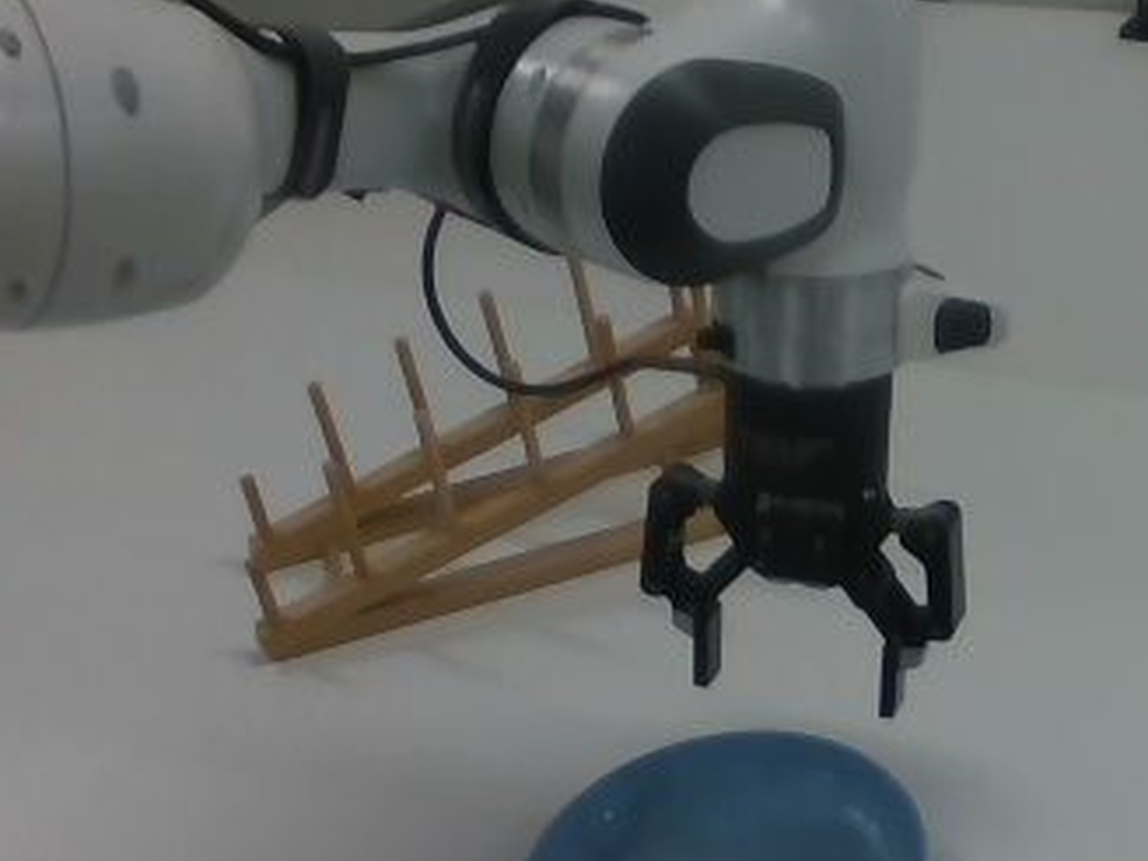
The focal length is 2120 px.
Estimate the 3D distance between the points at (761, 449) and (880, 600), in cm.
9.1
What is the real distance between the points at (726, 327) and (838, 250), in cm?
6.3
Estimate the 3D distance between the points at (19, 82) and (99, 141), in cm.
2.7
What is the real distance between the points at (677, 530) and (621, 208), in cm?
22.2
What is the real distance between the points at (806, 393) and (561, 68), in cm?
18.6
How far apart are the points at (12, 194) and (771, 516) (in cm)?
41.2
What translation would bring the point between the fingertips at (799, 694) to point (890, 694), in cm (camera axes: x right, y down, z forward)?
4.2, -0.3, -2.6
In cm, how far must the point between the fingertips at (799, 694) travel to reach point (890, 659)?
5.7
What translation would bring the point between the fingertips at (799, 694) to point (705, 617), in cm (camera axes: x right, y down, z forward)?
-4.4, -3.7, -0.9
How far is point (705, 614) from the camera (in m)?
0.988
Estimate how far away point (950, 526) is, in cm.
94.7
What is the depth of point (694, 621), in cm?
98.6
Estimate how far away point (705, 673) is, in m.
0.997
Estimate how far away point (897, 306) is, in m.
0.904
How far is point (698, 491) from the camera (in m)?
0.969
